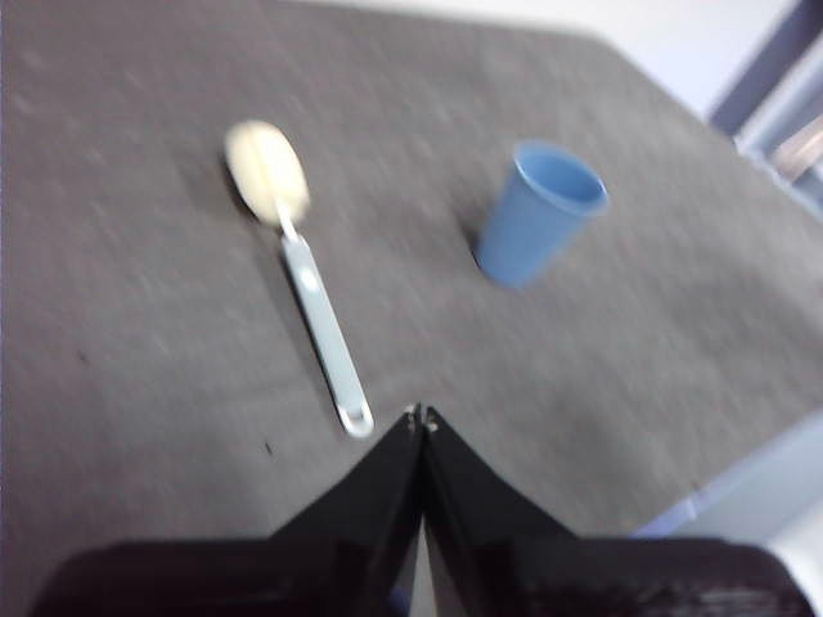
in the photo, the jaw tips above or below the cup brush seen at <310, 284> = below
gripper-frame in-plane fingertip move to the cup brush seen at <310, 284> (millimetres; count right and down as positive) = (-79, 57)
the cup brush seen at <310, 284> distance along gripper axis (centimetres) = 28.1
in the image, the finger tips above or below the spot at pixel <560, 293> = below
